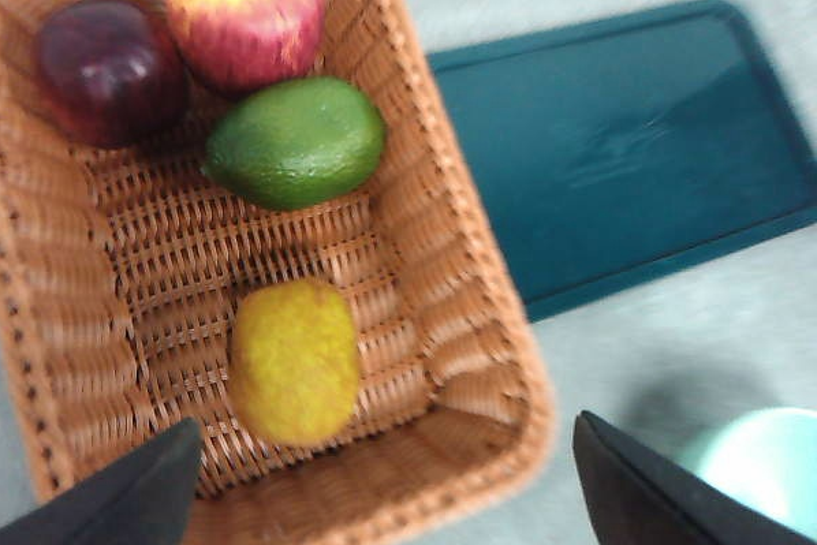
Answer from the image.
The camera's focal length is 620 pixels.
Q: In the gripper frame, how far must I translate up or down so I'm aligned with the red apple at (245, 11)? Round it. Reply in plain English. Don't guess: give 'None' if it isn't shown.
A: From the hand camera's perspective, the red apple at (245, 11) is offset from the gripper centerline by 9cm up.
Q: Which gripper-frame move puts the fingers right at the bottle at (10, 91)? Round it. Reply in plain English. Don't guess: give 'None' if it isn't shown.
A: None
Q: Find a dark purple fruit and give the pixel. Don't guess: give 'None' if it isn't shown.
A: (105, 70)
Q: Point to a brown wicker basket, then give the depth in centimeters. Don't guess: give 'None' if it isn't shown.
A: (469, 297), 28cm
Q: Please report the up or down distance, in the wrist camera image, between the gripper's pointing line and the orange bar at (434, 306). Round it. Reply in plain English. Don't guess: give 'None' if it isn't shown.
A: None
